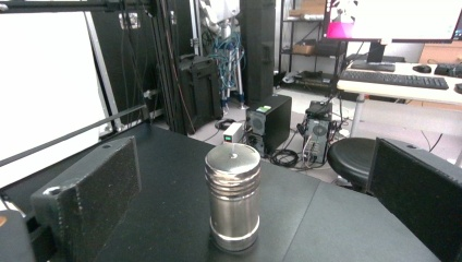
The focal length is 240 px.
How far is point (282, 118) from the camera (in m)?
1.77
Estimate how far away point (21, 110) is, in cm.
136.0
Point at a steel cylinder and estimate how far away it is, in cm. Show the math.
Pixel: (233, 158)
Opposite edges: (209, 197), (258, 197)
Apparent size = 258 - 209 = 49 px
True size: about 3.6 cm
Distance = focal length * true size / apparent size = 240 * 3.6 / 49 = 17.6 cm
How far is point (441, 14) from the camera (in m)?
1.10
